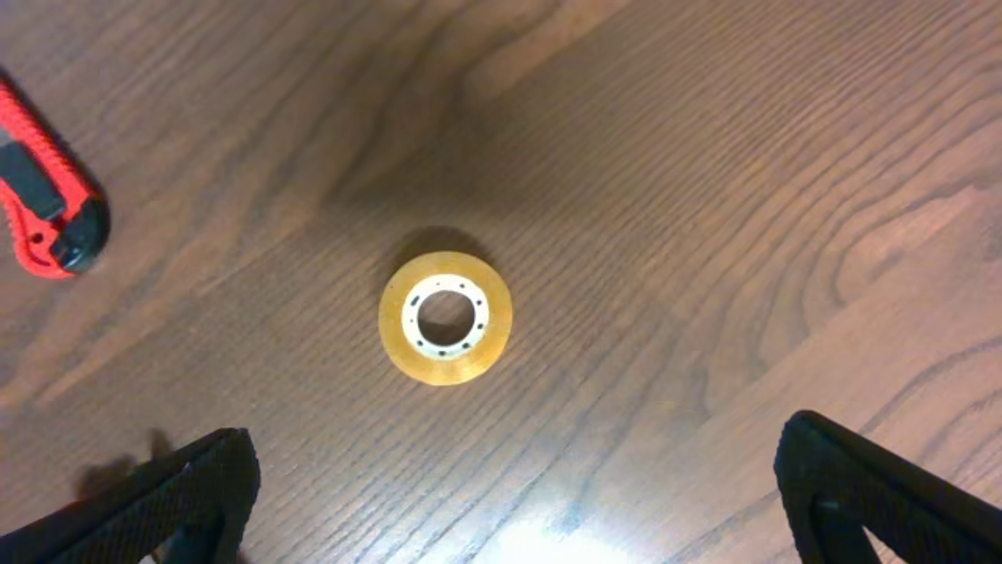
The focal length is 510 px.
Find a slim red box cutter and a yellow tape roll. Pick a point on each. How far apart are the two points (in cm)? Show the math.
Slim red box cutter: pixel (54, 204), depth ≈ 20.8 cm
Yellow tape roll: pixel (443, 365), depth ≈ 20.8 cm
Gap across the image ≈ 17.5 cm
Depth gap = 20.8 − 20.8 = 0.0 cm
Total distance = √(gap across the image² + depth gap²) = √(17.5² + 0.0²) = 17.5 cm
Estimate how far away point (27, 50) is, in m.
0.223
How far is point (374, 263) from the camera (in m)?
0.227
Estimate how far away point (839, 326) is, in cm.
24.1
